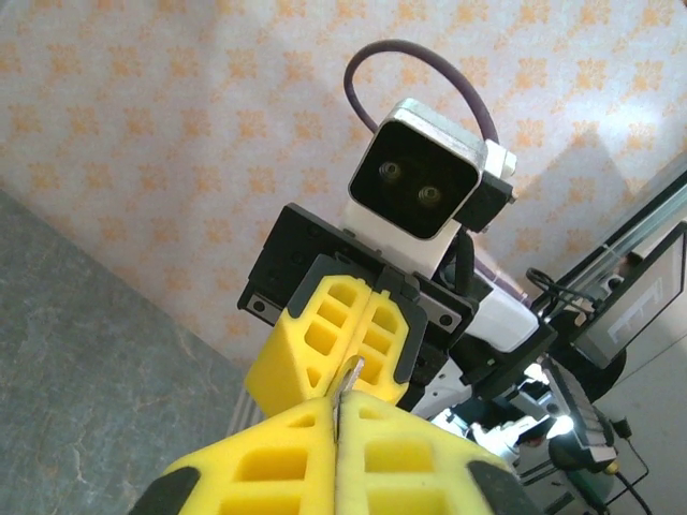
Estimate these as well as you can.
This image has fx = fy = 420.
camera range to point [149, 50] (inches): 26.3
more distant of point [291, 251] / point [205, 348]: point [205, 348]
measured depth of point [678, 249] (inches): 28.1
